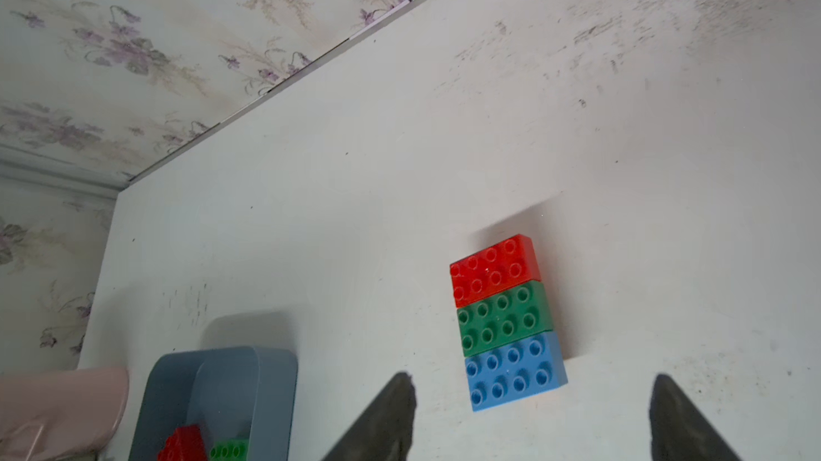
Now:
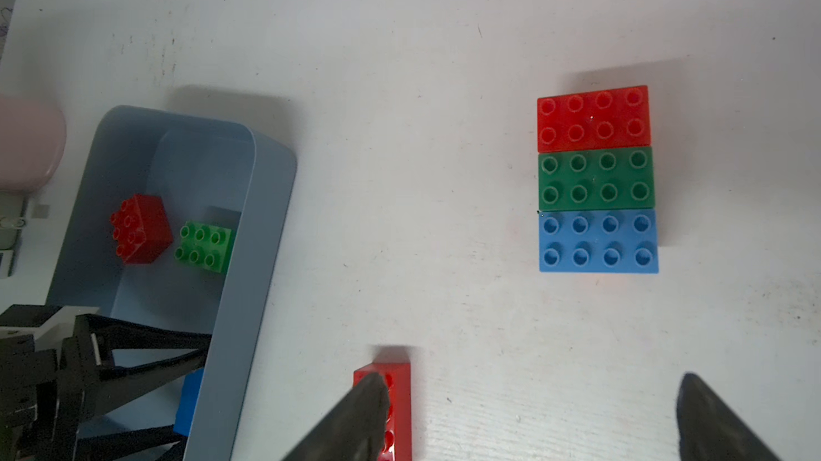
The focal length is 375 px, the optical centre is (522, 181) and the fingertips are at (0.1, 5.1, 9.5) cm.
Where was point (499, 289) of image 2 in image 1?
[462, 434]
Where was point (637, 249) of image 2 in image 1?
[537, 371]
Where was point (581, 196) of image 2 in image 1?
[489, 337]
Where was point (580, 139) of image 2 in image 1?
[480, 290]
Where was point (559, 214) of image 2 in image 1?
[477, 357]
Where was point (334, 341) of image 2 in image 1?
out of view
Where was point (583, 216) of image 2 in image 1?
[493, 353]
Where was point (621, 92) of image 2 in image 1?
[501, 244]
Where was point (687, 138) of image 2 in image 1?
[575, 257]
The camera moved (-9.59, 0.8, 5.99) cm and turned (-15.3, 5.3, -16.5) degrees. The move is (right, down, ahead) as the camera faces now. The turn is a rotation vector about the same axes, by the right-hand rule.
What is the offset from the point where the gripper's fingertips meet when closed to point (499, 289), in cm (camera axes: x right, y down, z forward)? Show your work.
Match in image 1: (462, 434)
Lens distortion: small
Corrected for the turn = (462, 434) rotated by (15.3, -5.3, 16.5) degrees = (386, 285)
Shift in x = 386 - 499 = -113 px
Pixels from centre = 386 - 522 = -136 px
Depth = (focal length * move right - pixels from centre * move ahead) / shift = (375 * (-9.59) - (-136) * 5.99) / (-113) = (-3596.25 - (-814.64)) / (-113) = -2781.61 / (-113) = 24.6 cm
Right of the camera: about -1.5 cm
Down from the camera: about 6.6 cm
From the fingertips = (right, down, depth) - fingertips = (-1.5, 6.6, 24.6) - (0.1, 5.1, 9.5) = (-1.6, 1.5, 15.1) cm
Between the fingers? no
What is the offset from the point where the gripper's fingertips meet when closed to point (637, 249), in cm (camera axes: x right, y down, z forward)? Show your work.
Match in image 1: (537, 371)
Lens distortion: small
Corrected for the turn = (537, 371) rotated by (15.3, -5.3, 16.5) degrees = (466, 252)
Shift in x = 466 - 637 = -171 px
Pixels from centre = 466 - 522 = -56 px
Depth = (focal length * move right - pixels from centre * move ahead) / shift = (375 * (-9.59) - (-56) * 5.99) / (-171) = (-3596.25 - (-335.44)) / (-171) = -3260.81 / (-171) = 19.1 cm
Right of the camera: about 5.9 cm
Down from the camera: about 3.2 cm
From the fingertips = (right, down, depth) - fingertips = (5.9, 3.2, 19.1) - (0.1, 5.1, 9.5) = (5.8, -1.9, 9.6) cm
Between the fingers? no
